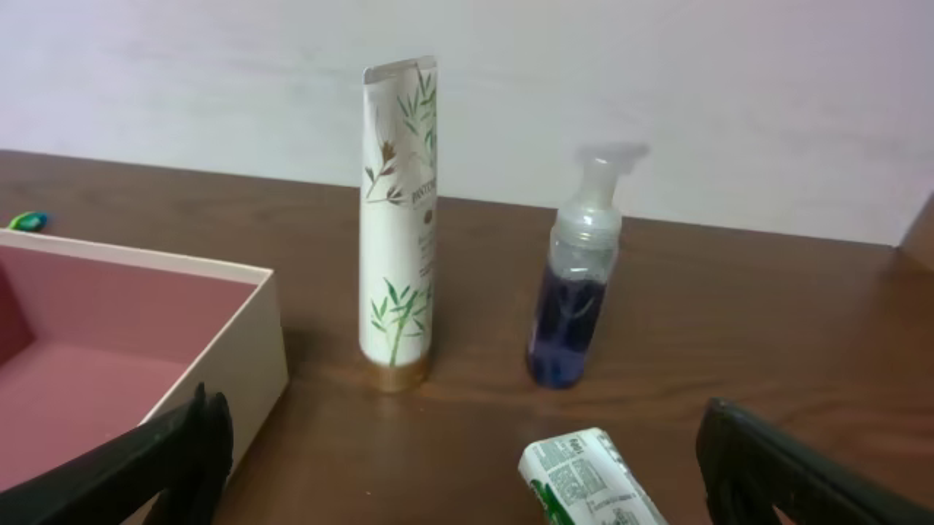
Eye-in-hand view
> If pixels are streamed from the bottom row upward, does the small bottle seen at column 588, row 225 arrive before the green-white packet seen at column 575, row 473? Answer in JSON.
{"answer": "no"}
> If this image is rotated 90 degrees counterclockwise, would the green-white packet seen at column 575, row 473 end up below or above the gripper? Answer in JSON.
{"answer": "above"}
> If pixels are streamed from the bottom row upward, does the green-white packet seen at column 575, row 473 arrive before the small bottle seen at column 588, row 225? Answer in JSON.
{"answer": "yes"}
